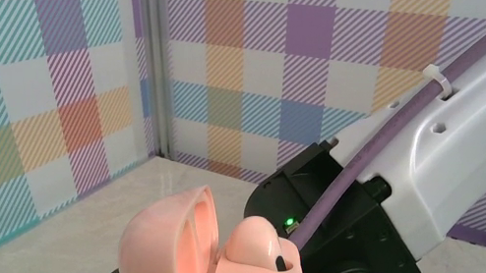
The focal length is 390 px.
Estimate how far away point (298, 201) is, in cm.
18.9
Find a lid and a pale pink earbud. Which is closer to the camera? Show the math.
Lid: at (167, 246), depth ≈ 6.6 cm
Pale pink earbud: at (253, 245), depth ≈ 8.9 cm
Depths: 6.6 < 8.9
Answer: lid
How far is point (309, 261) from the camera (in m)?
0.163
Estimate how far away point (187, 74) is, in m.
0.853
